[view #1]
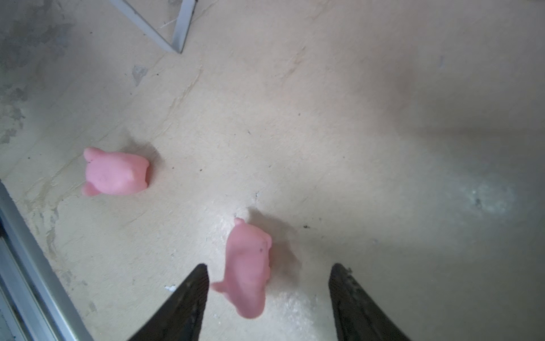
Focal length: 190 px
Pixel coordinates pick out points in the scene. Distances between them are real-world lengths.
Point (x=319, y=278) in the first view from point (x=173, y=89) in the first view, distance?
6.8 inches
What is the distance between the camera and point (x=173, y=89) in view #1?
6.2 inches
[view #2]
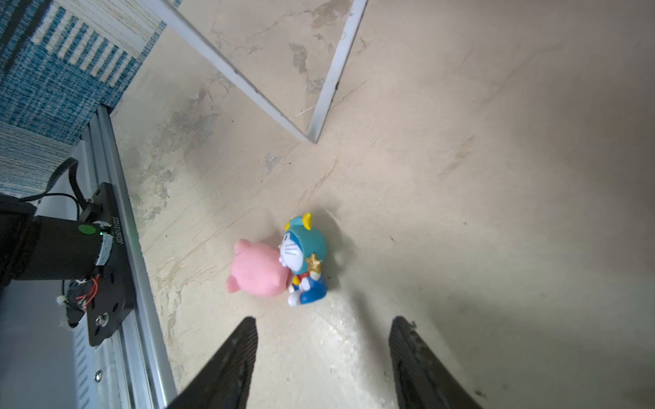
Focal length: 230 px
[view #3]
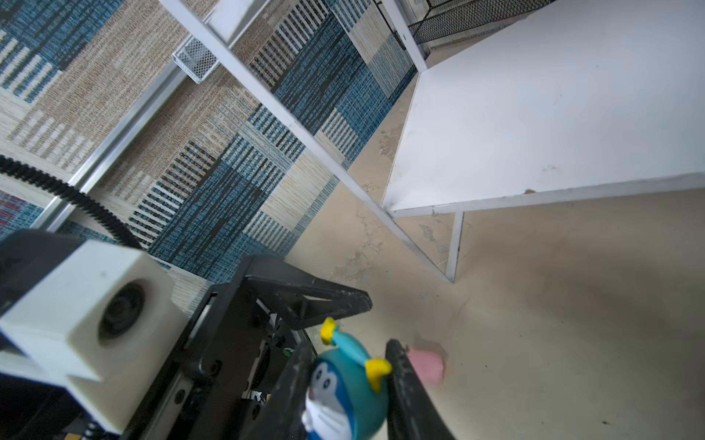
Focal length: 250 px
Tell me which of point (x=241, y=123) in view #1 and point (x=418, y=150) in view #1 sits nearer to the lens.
point (x=418, y=150) in view #1
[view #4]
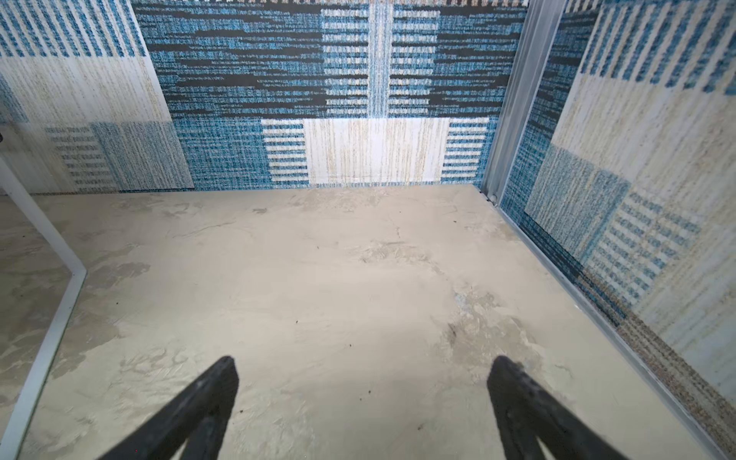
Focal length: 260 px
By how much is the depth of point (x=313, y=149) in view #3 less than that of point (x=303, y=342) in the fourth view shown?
2.1 inches
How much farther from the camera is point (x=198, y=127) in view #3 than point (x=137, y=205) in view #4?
4.8 inches
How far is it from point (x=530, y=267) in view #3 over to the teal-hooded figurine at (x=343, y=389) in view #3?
11.2 inches
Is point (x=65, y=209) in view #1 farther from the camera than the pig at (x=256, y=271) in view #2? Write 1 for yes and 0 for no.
1
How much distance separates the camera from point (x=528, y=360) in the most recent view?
8.7 inches
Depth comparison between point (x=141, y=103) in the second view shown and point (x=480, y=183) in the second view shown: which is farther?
point (x=141, y=103) in the second view shown
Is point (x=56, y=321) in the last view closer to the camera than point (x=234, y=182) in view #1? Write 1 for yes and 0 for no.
0
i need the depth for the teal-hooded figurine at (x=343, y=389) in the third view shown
3.0 inches
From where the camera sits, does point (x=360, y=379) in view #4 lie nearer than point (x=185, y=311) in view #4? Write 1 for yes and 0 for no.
1
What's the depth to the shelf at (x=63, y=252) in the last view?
10.7 inches
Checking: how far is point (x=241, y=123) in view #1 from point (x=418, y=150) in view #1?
4.5 inches
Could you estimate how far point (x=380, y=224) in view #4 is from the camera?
14.9 inches
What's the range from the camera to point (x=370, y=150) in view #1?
4.8 inches
